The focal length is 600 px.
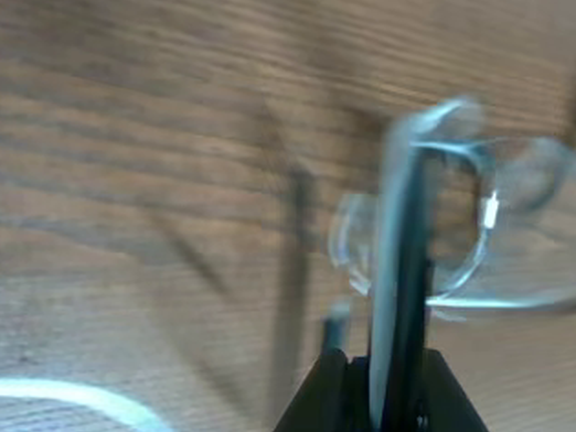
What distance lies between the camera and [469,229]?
34.2 centimetres

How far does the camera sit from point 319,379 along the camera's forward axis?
82 millimetres

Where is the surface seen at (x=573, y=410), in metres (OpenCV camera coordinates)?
(0.198, 0.136, 0.396)

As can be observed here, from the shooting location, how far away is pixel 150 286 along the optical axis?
0.260m

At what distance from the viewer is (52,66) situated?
24.0 cm

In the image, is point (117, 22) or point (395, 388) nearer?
point (395, 388)

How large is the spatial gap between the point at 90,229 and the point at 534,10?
305 millimetres

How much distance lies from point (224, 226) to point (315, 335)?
2.85 inches

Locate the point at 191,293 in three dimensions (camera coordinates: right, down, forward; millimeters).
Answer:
(-40, 33, 268)

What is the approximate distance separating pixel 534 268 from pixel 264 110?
0.212 m

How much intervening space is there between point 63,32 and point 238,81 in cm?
7.3

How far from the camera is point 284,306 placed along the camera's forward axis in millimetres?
289

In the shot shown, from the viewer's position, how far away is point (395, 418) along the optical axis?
0.082 m

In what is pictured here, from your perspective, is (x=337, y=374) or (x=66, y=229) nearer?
(x=337, y=374)

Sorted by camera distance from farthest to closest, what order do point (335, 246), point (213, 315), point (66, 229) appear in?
point (335, 246) > point (213, 315) > point (66, 229)

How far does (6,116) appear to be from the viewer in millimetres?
234

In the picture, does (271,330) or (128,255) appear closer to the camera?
(128,255)

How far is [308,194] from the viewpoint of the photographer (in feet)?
0.962

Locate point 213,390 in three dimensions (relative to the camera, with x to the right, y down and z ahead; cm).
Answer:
(-3.1, 7.6, 27.4)

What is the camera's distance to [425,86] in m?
0.326

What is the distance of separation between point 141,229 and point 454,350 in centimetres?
19.2

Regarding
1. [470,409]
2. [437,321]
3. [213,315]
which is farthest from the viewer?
[437,321]

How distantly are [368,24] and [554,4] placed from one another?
166 mm
